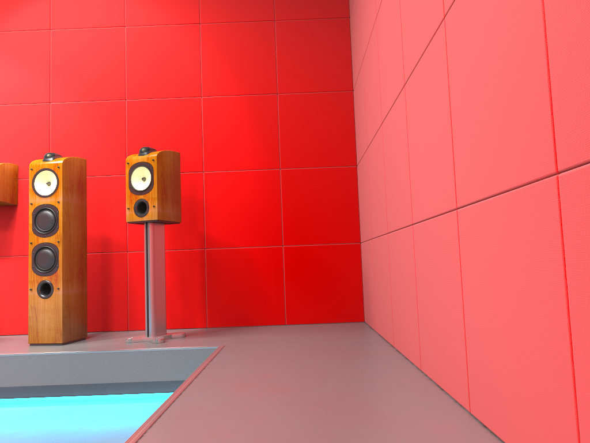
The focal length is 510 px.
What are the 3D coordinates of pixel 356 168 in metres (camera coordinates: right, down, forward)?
(0.40, -0.35, 3.32)

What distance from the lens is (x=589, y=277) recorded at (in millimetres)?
708

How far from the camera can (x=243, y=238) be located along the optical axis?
328cm

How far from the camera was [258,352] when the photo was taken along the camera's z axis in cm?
224

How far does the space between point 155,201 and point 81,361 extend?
2.86ft

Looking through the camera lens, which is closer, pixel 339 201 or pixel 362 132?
pixel 362 132

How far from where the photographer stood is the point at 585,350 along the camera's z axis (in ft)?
2.38

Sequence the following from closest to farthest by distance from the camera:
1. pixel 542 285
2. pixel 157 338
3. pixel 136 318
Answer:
1. pixel 542 285
2. pixel 157 338
3. pixel 136 318

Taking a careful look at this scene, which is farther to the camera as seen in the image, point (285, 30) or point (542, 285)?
point (285, 30)

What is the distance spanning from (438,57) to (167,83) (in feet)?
7.81

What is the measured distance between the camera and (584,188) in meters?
0.71

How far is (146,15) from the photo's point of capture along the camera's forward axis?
3.41 meters

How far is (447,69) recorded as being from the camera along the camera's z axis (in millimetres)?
1318

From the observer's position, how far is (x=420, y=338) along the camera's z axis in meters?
1.73

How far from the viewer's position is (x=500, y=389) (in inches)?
41.0

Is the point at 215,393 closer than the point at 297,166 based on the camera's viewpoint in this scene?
Yes

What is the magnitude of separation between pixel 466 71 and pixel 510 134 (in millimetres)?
291

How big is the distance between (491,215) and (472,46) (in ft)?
1.25

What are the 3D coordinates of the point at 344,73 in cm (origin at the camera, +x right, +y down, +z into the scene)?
(33, -97, 337)

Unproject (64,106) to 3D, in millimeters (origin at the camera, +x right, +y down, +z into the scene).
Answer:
(-1516, -757, 3365)

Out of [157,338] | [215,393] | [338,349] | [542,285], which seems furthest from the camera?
[157,338]

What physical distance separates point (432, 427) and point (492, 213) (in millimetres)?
499

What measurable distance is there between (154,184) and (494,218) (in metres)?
2.06
